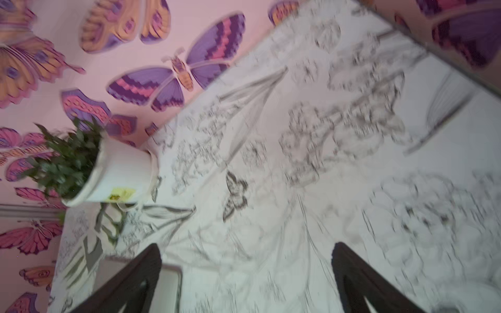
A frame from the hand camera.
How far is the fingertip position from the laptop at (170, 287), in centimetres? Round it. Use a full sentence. The gap from the gripper tips to the laptop at (170, 287) is around 35 cm.
